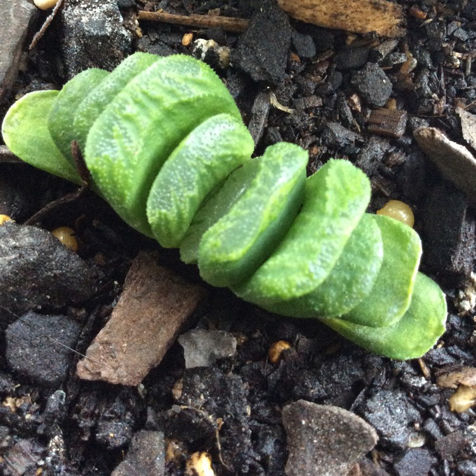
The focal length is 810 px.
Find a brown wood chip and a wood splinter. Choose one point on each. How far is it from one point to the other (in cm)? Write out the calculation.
Brown wood chip: pixel (141, 323), depth ≈ 8.3 cm
Wood splinter: pixel (197, 20), depth ≈ 9.2 cm
Gap in the image plane ≈ 3.4 cm
Depth gap = 9.2 − 8.3 = 0.9 cm
Total distance = √(gap in the image plane² + depth gap²) = √(3.4² + 0.9²) = 3.5 cm
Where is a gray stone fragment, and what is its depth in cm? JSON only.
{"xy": [41, 347], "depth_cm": 8.2}
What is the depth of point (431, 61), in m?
0.094
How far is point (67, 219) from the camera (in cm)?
9.0
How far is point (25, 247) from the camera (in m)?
0.083
